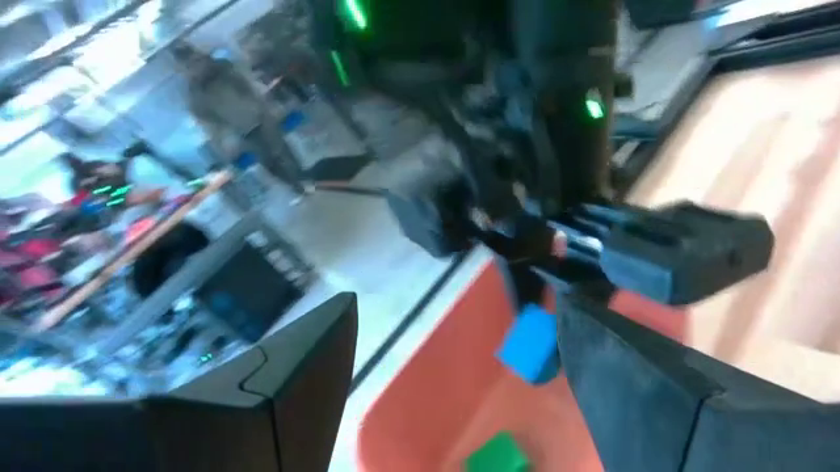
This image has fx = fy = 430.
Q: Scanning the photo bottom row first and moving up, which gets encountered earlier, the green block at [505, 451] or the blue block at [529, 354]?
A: the green block
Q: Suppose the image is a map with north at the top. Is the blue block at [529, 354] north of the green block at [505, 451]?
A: yes
